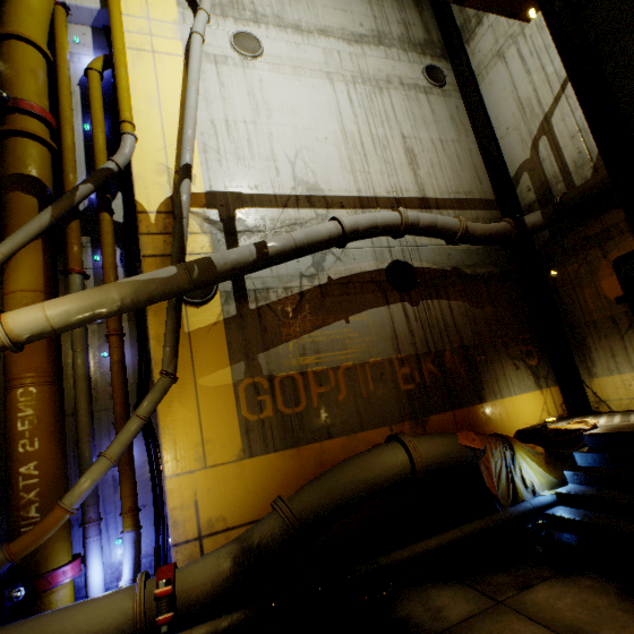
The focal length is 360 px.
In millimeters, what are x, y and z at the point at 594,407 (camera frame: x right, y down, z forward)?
(6720, 2193, 8557)

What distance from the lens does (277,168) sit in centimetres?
857

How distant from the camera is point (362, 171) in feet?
30.6

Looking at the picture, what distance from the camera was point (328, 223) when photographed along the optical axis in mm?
7078

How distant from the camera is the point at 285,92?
9349 mm

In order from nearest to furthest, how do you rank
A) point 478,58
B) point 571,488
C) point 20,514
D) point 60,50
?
point 20,514 → point 571,488 → point 60,50 → point 478,58

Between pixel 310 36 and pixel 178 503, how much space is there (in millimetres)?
11701

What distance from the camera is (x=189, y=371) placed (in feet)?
21.6

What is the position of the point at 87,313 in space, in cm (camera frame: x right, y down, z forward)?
(-332, -4, 532)

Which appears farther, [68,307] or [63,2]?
[63,2]

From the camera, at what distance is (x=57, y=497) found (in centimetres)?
535

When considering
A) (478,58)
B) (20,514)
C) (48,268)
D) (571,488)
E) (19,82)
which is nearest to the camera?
(20,514)

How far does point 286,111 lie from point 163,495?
29.1ft

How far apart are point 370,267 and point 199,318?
4002mm

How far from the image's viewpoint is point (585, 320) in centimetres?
864

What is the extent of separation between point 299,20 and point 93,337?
9.83m

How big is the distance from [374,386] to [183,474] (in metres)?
3.99

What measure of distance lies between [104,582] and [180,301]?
15.0 feet

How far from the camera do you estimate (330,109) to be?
9643mm

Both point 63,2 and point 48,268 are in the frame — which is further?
point 63,2

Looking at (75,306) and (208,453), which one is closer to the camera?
(75,306)

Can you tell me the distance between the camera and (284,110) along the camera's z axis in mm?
9156

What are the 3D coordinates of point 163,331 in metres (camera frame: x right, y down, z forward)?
(-2.81, 0.28, 6.67)
